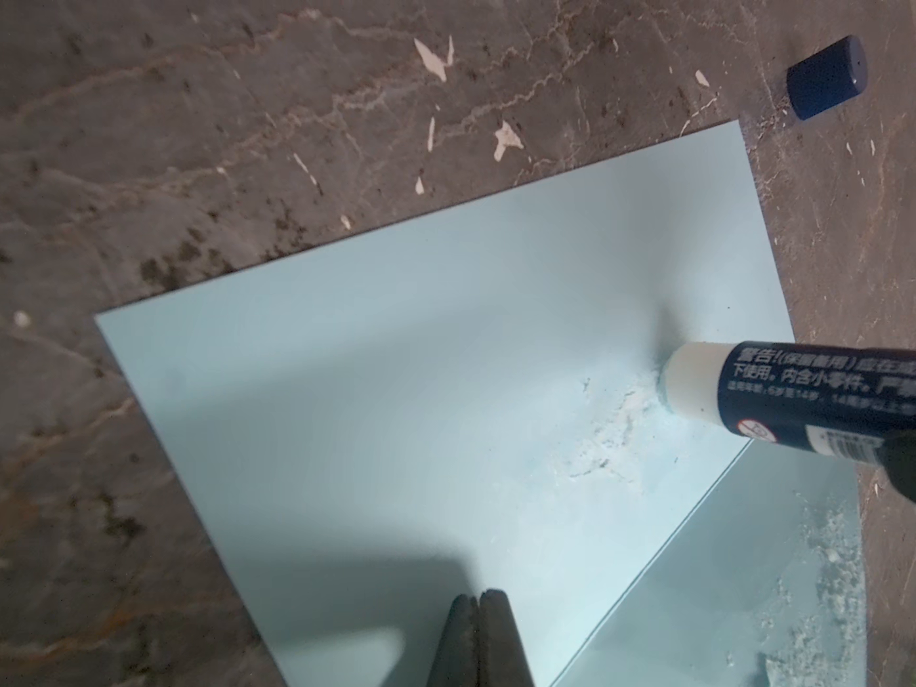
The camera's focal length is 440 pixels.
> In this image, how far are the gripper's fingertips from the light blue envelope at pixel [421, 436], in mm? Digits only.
40
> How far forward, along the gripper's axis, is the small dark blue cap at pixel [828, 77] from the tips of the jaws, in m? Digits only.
0.179
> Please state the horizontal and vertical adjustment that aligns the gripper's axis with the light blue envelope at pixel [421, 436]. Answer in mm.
12 to the left, 34 up
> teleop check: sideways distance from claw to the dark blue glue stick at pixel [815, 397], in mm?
78 to the right
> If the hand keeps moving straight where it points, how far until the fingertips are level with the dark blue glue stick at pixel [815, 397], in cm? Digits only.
2.5
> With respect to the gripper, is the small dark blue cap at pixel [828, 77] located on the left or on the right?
right
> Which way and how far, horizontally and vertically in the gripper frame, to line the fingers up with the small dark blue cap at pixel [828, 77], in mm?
167 to the right, 111 up
